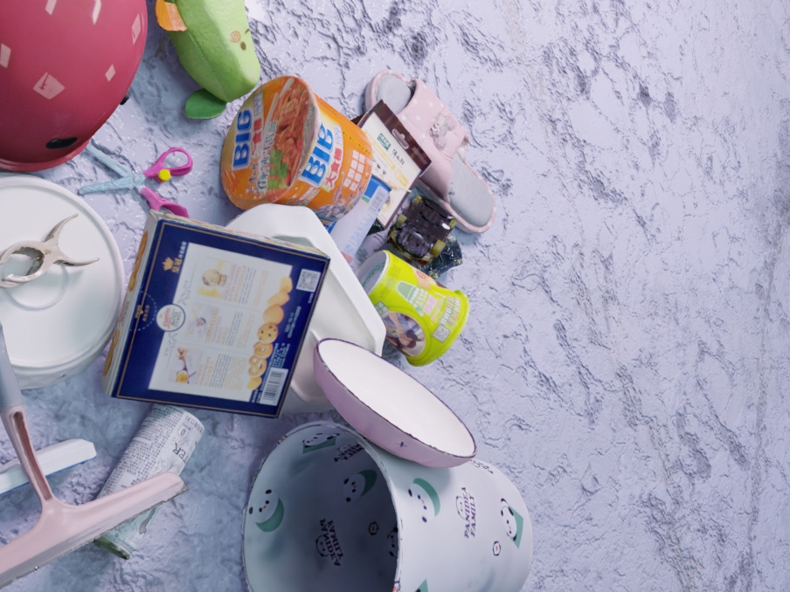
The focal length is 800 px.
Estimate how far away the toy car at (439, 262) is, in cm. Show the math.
Endpoints: (425, 273), (458, 242)
True span ~ 6.1 cm
Span in the image = sqrt((458 - 425)**2 + (273 - 242)**2) = 45 px
Distance = focal length * true span / span in the image = 800 * 6.1 / 45 = 108.4 cm
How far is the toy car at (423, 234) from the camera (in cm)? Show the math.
Endpoints: (395, 220), (460, 262)
True span ~ 10.0 cm
Span in the image = sqrt((460 - 395)**2 + (262 - 220)**2) = 77 px
Distance = focal length * true span / span in the image = 800 * 10.0 / 77 = 103.9 cm
